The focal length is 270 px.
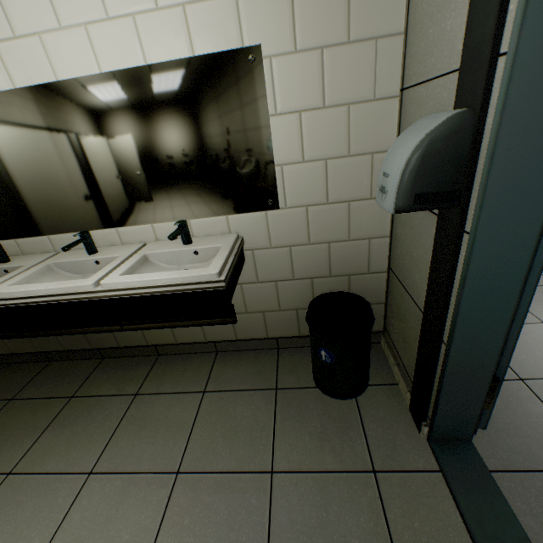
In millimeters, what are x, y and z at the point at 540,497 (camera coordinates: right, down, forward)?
(1145, 961, 1154)

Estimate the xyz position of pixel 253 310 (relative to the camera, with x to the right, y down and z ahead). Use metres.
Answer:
(-0.14, 0.29, 2.02)

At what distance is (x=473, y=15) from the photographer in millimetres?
770

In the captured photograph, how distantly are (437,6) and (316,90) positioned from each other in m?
0.55

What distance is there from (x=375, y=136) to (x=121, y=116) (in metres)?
1.38

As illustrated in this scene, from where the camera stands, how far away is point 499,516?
110 centimetres

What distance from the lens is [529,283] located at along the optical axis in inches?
40.0

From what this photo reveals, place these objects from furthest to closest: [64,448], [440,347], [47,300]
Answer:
[64,448], [47,300], [440,347]

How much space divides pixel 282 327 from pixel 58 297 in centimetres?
139

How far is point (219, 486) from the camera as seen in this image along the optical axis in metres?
1.35

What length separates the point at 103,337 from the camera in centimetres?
223

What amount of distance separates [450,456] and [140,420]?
5.77 feet

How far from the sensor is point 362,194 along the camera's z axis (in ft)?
5.24

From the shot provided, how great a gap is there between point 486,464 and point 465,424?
197 millimetres

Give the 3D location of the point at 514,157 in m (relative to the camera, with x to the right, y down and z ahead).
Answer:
(0.70, -0.33, 0.78)

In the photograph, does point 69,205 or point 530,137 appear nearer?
point 530,137

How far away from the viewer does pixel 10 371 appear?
2.33m

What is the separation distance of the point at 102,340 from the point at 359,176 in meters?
2.32

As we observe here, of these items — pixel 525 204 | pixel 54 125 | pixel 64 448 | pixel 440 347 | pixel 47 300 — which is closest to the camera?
pixel 525 204

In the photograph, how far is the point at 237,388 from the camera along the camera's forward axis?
1.87 metres

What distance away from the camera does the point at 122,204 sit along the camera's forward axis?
5.62 ft

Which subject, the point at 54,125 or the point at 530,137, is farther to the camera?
the point at 54,125

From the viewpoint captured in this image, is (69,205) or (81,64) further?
(69,205)
